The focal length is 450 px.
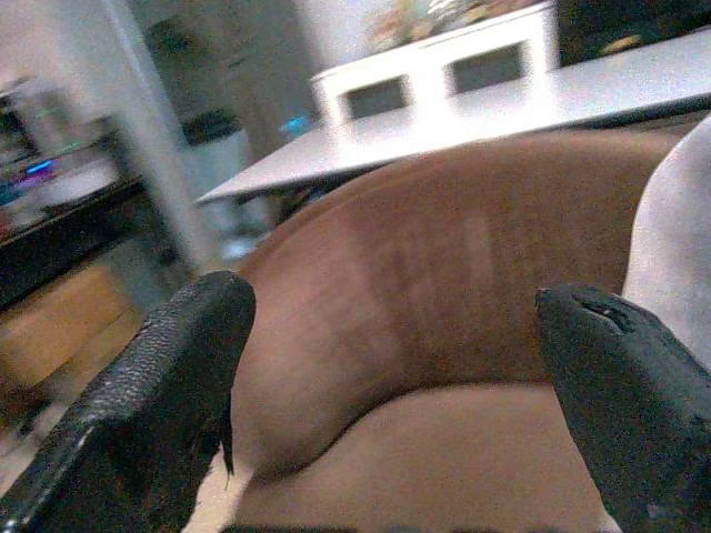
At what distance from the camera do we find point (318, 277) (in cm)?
71.2

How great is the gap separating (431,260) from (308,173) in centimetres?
36.7

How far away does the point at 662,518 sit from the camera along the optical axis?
0.198 feet

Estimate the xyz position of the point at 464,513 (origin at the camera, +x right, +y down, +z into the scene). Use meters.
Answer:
(0.129, 0.288, 0.528)

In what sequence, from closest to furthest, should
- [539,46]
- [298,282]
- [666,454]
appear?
[666,454]
[298,282]
[539,46]

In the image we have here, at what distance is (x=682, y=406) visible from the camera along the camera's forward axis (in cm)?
6.0

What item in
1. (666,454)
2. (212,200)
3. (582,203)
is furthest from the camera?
(212,200)

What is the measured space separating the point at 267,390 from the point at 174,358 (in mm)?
617

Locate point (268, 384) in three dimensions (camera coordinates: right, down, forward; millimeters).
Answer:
(-125, 168, 654)

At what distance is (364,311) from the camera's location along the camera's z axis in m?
0.722

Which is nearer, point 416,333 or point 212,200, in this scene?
point 416,333

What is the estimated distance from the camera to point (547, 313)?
0.319ft

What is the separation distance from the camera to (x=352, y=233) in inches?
28.73

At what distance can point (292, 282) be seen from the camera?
0.701 metres

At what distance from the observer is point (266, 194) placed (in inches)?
38.78

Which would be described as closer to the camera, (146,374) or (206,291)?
(146,374)

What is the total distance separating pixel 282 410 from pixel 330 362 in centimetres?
10.1

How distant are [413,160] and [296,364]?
0.384 metres

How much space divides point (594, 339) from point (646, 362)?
1.0 centimetres

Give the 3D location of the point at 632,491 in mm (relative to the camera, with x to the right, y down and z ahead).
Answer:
(41, 33, 66)

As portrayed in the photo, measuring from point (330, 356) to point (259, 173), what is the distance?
564 millimetres

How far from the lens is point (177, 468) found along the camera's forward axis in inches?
2.56

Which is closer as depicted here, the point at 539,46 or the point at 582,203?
the point at 582,203
